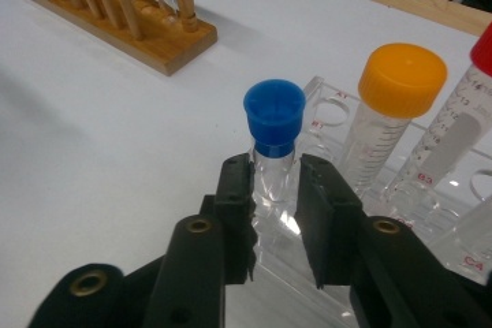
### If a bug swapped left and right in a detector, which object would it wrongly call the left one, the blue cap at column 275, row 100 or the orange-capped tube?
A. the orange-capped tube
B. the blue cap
A. the orange-capped tube

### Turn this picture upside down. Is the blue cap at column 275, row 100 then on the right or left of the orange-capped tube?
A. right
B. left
A. right

